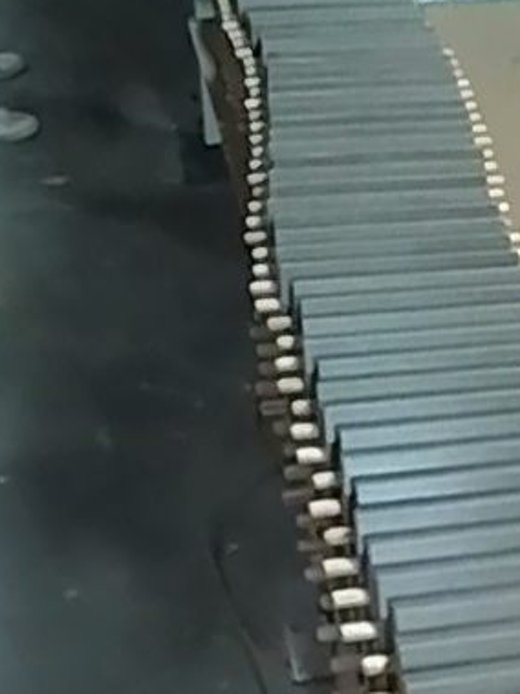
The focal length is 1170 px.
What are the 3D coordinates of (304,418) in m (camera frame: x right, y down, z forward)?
(0.026, 0.040, 0.670)

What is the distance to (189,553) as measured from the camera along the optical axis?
191.3 cm

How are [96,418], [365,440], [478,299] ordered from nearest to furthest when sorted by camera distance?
[365,440]
[478,299]
[96,418]

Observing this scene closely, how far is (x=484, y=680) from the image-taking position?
1.694 feet

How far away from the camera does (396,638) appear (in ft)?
1.76

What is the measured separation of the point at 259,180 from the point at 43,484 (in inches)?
53.34

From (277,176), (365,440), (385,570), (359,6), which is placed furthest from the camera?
(359,6)

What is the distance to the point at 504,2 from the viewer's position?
127.6 cm

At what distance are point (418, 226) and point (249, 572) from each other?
1146 millimetres

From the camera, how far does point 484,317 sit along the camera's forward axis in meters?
0.70

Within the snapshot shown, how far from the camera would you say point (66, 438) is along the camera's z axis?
2.19 meters

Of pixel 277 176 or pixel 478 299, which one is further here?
pixel 277 176

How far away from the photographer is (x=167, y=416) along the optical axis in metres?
2.15

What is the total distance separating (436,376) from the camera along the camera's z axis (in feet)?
2.19

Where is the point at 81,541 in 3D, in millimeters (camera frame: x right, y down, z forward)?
(-288, 315, 1990)

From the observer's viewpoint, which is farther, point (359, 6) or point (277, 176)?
point (359, 6)

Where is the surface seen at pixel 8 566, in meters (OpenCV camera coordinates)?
(-0.401, 0.351, 1.979)

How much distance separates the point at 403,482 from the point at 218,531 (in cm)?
134.1

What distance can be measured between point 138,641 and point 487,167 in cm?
118.0

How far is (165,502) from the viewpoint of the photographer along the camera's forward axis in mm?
2000

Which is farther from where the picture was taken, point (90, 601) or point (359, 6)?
point (90, 601)

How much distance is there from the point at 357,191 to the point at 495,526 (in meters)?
0.30

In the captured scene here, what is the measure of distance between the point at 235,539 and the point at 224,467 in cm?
15.9
